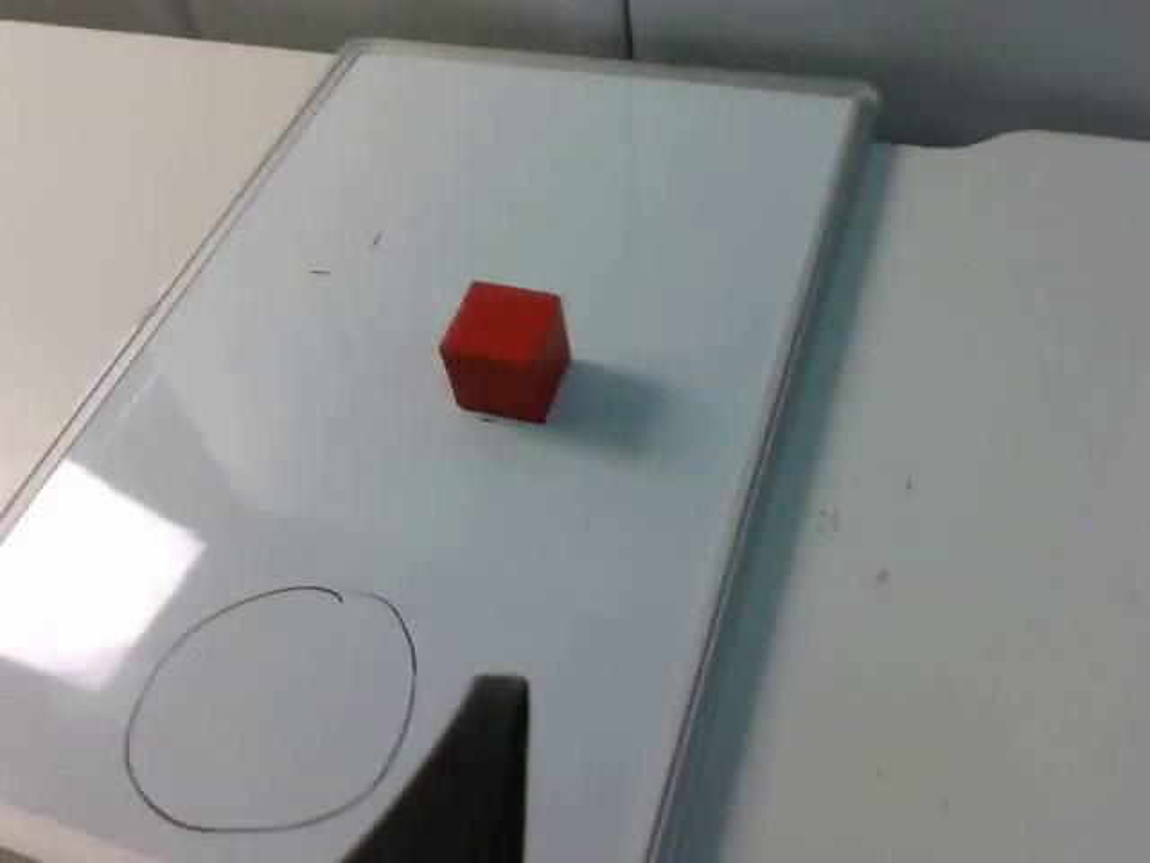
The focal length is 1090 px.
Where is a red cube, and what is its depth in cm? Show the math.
Location: (505, 351)
Opposite edges: (494, 414), (517, 288)
Apparent span = sqrt((517 - 494)**2 + (414 - 288)**2) = 128 px
Physical span ~ 6.8 cm
Depth = focal length * physical span / apparent span = 1090 * 6.8 / 128 = 57.9 cm
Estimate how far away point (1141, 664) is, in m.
0.47
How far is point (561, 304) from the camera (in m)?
0.58
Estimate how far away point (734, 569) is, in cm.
51.7
